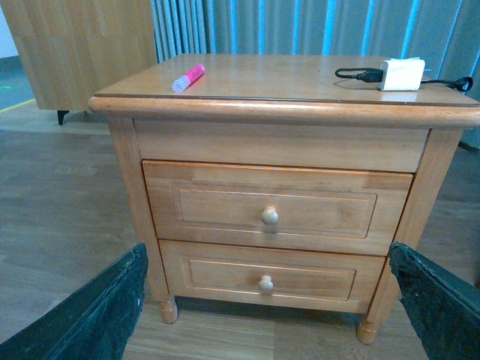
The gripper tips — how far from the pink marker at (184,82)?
32.9 cm
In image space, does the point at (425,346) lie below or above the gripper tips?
below
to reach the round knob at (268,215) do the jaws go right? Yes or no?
yes
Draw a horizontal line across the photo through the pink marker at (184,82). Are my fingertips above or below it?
below
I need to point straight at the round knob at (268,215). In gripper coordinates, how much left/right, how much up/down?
3.1 cm right, 18.2 cm down
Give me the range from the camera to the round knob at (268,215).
42.3 cm
